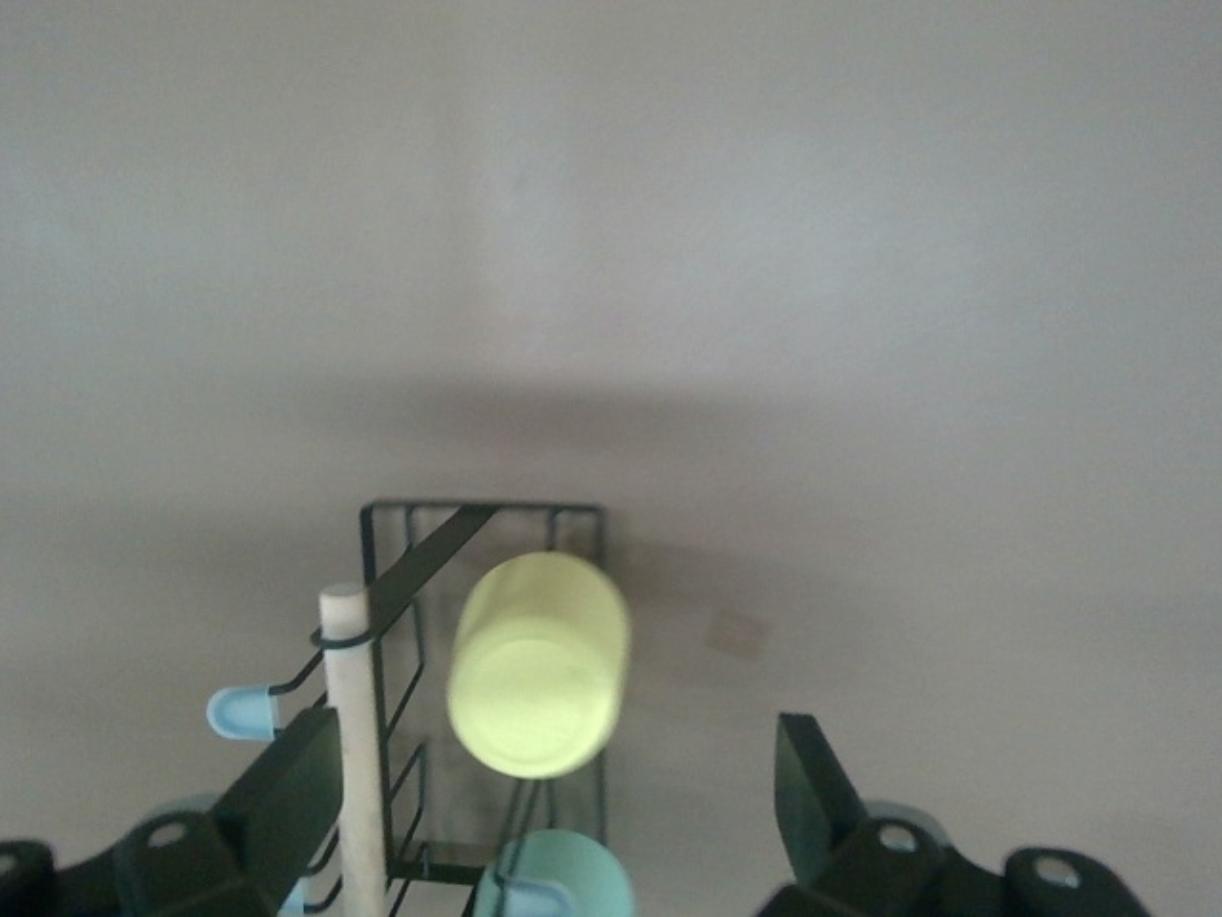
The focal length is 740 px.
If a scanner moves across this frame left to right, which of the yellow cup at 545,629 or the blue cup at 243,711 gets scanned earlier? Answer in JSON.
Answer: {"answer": "the blue cup"}
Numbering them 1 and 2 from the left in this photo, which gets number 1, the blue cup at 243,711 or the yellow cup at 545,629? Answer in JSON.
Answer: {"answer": "the blue cup"}
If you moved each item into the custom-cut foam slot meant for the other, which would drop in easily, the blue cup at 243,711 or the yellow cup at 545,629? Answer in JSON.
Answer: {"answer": "the blue cup"}
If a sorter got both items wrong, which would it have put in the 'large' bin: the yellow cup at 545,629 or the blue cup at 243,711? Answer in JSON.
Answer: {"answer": "the blue cup"}
